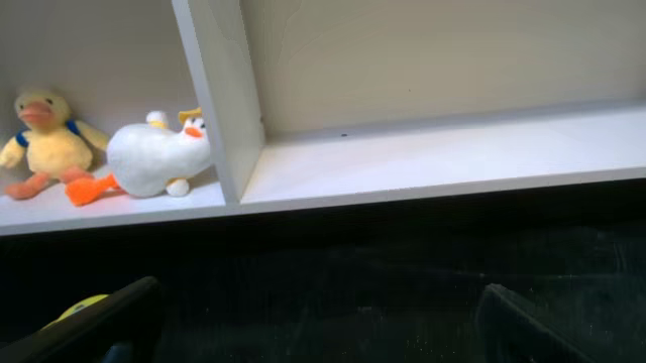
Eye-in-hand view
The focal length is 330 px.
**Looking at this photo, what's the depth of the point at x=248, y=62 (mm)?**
412 mm.

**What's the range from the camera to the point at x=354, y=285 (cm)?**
32.7 cm.

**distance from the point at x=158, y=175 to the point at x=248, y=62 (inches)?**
7.1 in.

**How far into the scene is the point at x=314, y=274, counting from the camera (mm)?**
348 mm.

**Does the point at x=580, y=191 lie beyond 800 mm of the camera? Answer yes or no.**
No.

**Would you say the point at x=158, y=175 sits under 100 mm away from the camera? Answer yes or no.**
No.

